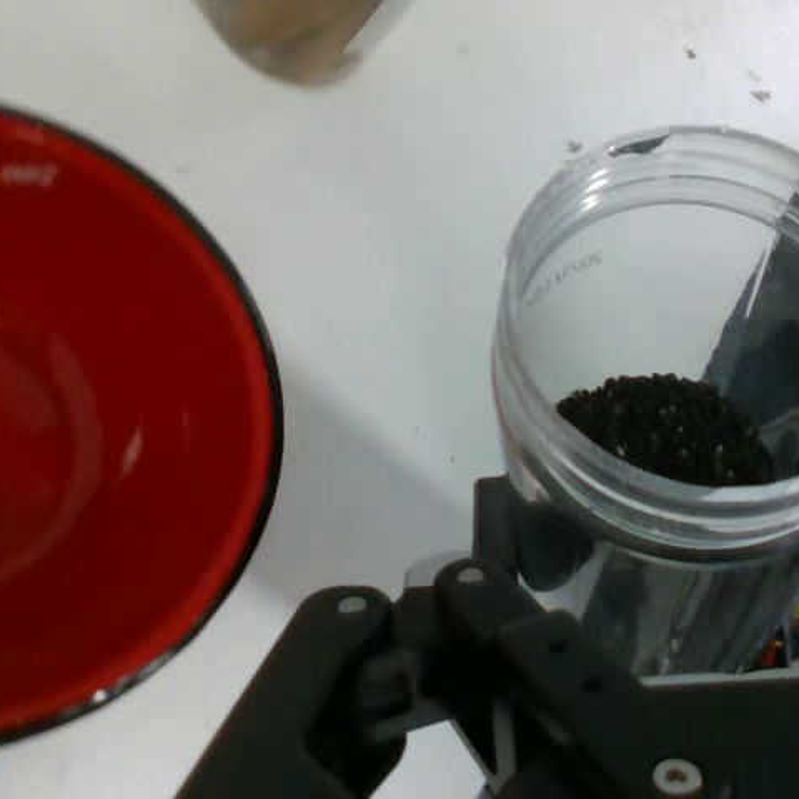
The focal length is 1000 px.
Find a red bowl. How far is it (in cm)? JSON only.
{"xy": [124, 395], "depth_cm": 29.0}
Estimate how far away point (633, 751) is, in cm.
9.6
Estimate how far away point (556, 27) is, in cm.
43.8
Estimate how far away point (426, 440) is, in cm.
35.6
